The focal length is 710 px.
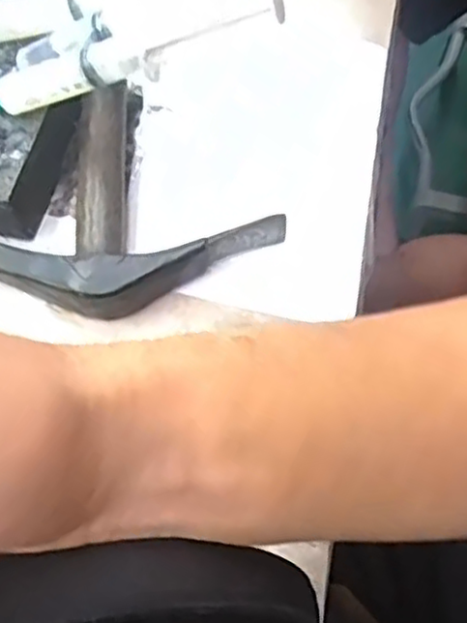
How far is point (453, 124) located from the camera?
4.512 feet

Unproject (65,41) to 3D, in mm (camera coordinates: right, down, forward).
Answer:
(-78, -122, 356)

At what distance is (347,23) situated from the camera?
1.440 feet

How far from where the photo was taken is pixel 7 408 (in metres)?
0.135

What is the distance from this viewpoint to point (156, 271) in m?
0.340

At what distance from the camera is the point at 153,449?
0.171 metres

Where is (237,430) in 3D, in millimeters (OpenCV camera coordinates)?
(1, 32, 184)

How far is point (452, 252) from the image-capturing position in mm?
838

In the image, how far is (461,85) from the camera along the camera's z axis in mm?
1357

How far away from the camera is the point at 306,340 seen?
0.208m

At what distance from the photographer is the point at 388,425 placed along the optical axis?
20.5 cm
